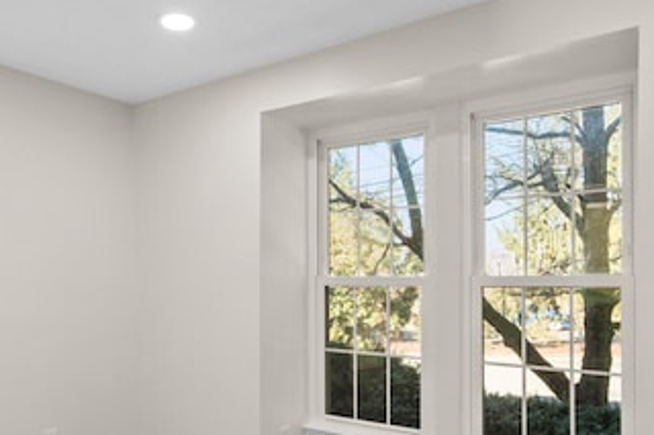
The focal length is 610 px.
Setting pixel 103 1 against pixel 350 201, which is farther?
pixel 350 201

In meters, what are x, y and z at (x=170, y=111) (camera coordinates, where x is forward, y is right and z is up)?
(3.55, -0.92, 0.61)

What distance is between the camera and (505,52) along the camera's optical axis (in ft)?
8.34

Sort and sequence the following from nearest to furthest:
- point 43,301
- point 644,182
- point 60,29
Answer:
point 644,182, point 60,29, point 43,301

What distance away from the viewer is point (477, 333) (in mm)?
2970

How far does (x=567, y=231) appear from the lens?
284 cm

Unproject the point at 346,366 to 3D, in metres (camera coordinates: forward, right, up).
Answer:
(3.35, 0.10, -0.83)

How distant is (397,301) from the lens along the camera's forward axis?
323cm

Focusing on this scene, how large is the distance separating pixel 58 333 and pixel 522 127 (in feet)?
8.43

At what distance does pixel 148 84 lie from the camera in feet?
11.1

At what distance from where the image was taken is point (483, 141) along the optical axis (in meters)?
3.07

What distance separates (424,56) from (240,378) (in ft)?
5.88

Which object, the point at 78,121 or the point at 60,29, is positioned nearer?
the point at 60,29

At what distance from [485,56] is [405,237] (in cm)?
102

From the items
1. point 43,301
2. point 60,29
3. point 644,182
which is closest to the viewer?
point 644,182

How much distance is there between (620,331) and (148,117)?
2.72 meters

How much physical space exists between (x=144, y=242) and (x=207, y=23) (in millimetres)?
1497

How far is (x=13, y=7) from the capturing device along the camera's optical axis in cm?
240

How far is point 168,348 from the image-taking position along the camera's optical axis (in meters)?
3.44

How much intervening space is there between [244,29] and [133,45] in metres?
0.54

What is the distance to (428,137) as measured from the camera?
10.4 feet

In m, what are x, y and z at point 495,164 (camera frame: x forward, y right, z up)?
(3.03, 0.78, 0.24)

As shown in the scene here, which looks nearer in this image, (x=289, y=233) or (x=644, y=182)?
(x=644, y=182)
